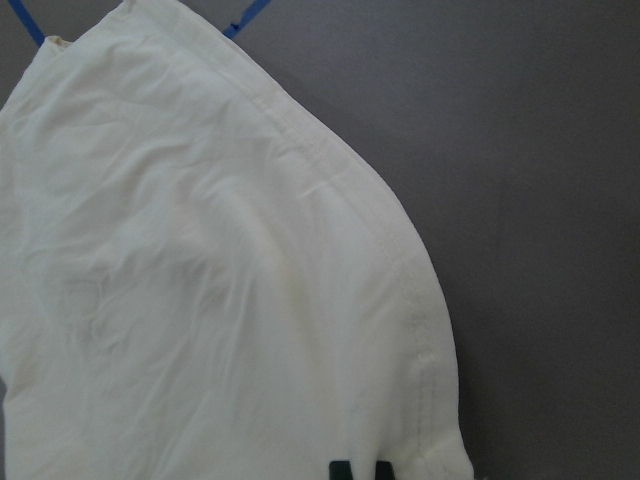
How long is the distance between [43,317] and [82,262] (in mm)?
54

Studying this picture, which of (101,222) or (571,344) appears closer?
(571,344)

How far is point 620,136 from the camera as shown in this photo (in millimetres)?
241

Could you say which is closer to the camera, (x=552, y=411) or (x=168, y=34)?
(x=552, y=411)

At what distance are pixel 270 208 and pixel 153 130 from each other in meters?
0.117

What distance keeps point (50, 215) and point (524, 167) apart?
328 mm

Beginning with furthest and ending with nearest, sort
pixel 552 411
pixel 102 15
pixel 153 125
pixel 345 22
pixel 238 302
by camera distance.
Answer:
pixel 102 15
pixel 153 125
pixel 345 22
pixel 238 302
pixel 552 411

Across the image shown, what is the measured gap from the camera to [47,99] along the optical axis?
0.357 meters

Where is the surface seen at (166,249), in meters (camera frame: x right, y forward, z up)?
(-0.100, 0.299, -0.007)

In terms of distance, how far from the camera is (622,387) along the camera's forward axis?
223mm

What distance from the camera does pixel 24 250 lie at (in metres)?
0.351

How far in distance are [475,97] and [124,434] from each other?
0.963 feet

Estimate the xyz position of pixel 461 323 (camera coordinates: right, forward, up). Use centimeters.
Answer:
(7.6, 25.0, -4.6)

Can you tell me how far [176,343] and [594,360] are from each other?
23.3 centimetres

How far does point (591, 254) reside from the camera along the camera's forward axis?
0.774 feet

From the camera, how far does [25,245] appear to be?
351mm

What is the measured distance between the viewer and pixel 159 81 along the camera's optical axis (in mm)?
330

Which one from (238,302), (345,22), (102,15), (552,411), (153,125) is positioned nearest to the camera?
(552,411)

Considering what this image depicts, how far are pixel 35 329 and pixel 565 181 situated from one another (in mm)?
365

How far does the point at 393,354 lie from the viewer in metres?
0.166

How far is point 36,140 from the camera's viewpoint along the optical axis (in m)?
0.358

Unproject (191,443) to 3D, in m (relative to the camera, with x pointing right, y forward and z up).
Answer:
(-0.074, 0.262, -0.116)
